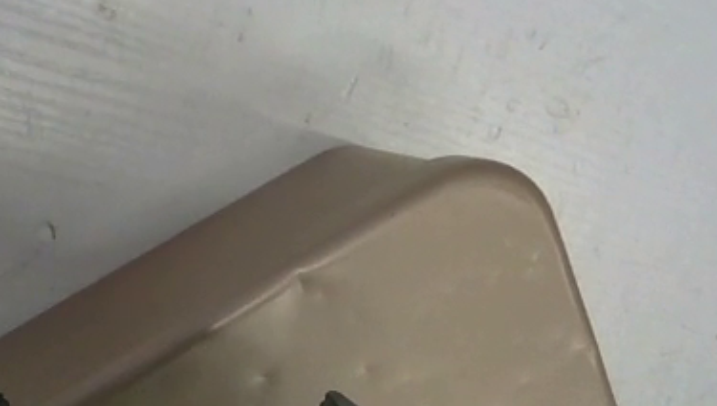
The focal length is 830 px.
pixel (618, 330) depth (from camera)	305 millimetres
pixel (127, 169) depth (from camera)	207 millimetres
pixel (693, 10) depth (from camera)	293 millimetres
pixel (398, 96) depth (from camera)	244 millimetres
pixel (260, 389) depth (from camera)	165 millimetres
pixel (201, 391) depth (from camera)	159 millimetres
